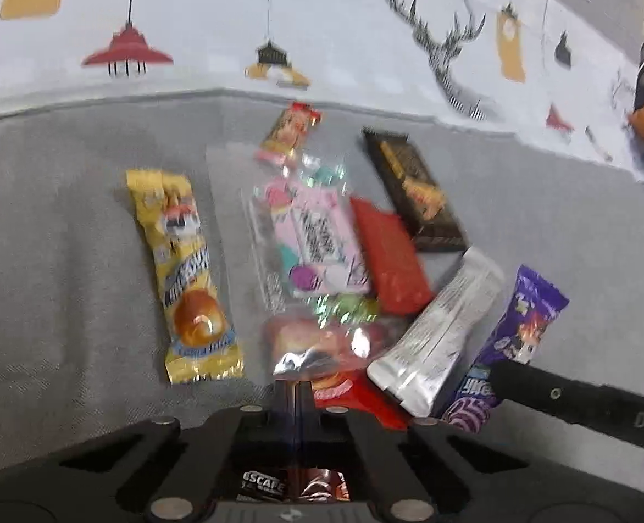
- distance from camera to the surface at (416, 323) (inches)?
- 8.9 inches
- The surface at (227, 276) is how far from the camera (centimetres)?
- 21.1 centimetres
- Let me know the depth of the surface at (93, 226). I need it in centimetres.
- 20.1 centimetres
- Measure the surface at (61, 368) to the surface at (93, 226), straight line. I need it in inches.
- 3.3 inches
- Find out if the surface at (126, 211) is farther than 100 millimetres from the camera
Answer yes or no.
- Yes
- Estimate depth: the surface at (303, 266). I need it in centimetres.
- 22.2 centimetres
